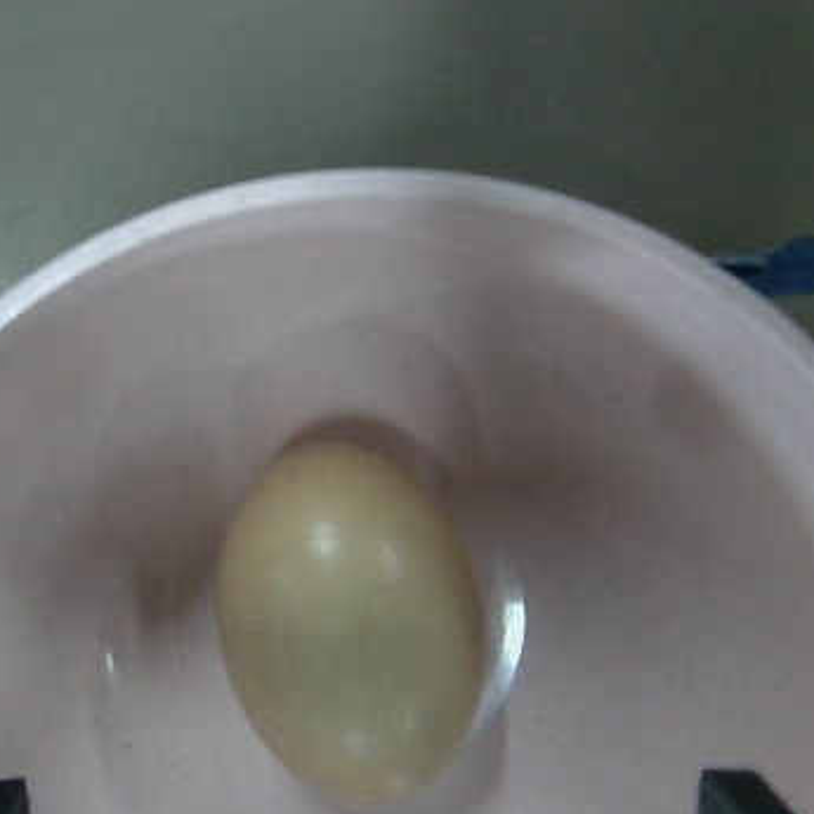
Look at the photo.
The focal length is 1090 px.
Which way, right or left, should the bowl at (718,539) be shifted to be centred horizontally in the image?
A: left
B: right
A
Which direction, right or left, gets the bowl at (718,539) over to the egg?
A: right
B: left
B
